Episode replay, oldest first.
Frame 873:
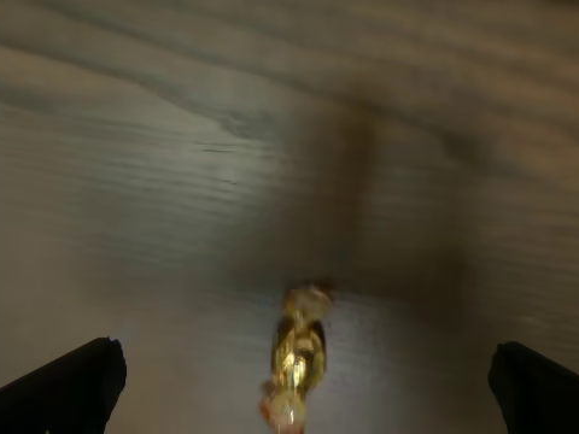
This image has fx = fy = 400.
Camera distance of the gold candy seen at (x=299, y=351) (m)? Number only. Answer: 0.144
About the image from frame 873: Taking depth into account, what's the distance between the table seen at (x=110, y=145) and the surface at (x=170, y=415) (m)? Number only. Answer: 0.112
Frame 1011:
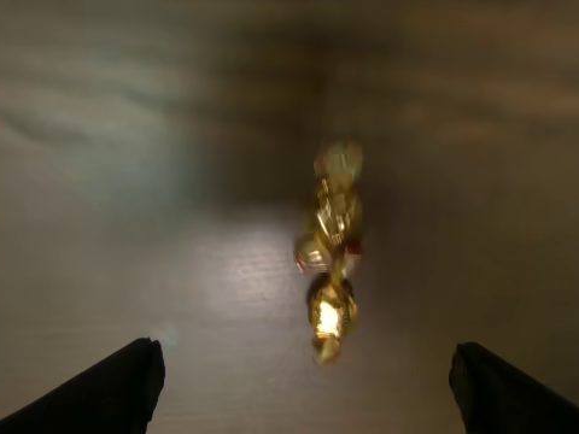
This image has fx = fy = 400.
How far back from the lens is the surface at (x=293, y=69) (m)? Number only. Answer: 0.161
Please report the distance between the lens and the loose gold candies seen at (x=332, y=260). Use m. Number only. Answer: 0.174
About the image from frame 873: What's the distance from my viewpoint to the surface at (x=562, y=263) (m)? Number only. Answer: 0.143
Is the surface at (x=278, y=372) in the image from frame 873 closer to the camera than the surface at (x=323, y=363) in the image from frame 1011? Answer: Yes
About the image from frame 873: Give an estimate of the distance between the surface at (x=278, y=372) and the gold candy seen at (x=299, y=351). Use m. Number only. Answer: 0.013
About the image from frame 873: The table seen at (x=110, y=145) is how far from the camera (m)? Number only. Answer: 0.150
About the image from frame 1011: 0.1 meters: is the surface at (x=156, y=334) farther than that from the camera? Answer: Yes
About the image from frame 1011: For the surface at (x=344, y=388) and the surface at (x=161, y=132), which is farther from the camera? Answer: surface at (x=344, y=388)
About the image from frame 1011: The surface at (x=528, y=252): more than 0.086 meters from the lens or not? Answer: Yes
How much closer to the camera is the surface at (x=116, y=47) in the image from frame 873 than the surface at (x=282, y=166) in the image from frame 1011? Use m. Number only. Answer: 0.027
